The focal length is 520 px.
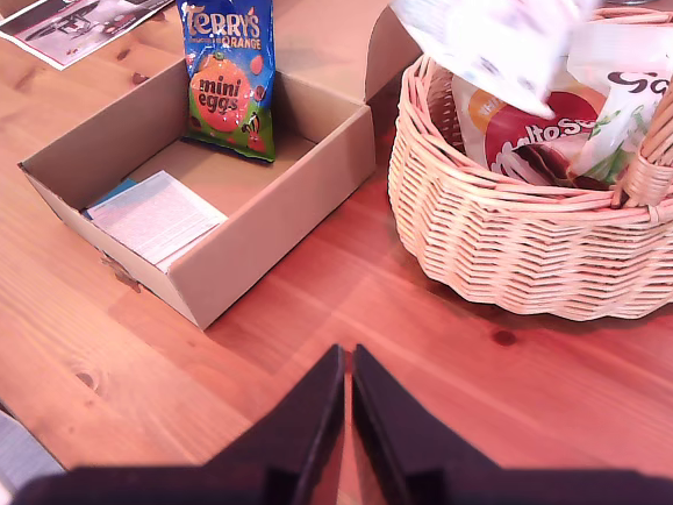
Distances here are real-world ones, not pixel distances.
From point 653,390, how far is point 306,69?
34.8 cm

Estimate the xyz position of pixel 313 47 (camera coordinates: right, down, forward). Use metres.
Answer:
(-0.021, -0.184, 0.471)

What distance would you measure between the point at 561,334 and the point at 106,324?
320mm

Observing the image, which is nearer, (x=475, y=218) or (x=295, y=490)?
(x=295, y=490)

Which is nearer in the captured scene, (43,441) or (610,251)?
(610,251)

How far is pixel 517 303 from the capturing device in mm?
321

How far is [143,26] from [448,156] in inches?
22.40

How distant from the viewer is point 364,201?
1.427 feet

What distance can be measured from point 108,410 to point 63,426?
1.19 inches

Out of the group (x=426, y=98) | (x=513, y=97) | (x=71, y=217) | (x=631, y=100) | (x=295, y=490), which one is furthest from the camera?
(x=71, y=217)

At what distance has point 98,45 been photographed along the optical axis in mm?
675

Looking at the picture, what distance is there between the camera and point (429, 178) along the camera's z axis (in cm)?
29.1

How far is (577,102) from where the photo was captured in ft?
0.954

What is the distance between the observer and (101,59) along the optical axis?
25.63 inches

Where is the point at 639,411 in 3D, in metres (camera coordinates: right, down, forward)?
(0.172, 0.090, 0.299)

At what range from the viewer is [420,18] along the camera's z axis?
239 millimetres

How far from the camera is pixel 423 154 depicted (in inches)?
11.07

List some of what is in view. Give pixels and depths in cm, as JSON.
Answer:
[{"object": "white paper", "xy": [156, 215], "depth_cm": 45.2}, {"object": "cardboard box", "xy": [273, 190], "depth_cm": 36.4}, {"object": "woven basket", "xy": [517, 235], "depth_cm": 27.6}]
